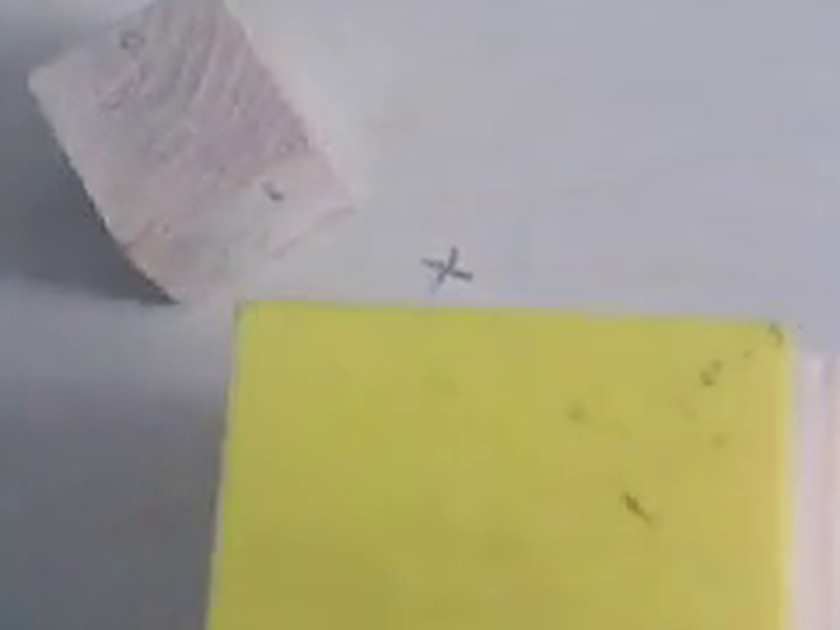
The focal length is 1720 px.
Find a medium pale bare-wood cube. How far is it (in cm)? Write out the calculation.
Pixel: (208, 176)
Edges: (112, 26), (259, 260)
Size in the image = √((259 - 112)² + (260 - 26)²) = 276 px
True size ≈ 5.2 cm
Depth = focal length × true size / size in the image = 1720 × 5.2 / 276 = 32.4 cm
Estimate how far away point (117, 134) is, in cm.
30.3
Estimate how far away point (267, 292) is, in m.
0.334
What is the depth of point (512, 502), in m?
0.181
